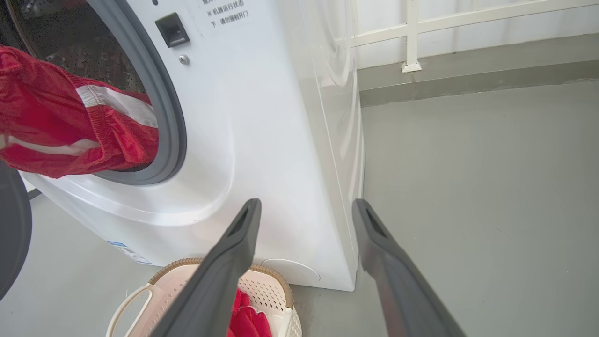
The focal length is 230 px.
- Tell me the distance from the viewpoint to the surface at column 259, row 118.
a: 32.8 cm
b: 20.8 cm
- b: 20.8 cm
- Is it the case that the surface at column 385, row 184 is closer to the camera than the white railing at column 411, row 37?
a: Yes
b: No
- a: Yes
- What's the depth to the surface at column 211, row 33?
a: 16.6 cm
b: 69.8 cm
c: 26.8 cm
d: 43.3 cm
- a: 16.6 cm
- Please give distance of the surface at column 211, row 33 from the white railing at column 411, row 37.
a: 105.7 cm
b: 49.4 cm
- a: 105.7 cm
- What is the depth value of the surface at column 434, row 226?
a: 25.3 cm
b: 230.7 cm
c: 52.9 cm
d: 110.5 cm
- c: 52.9 cm
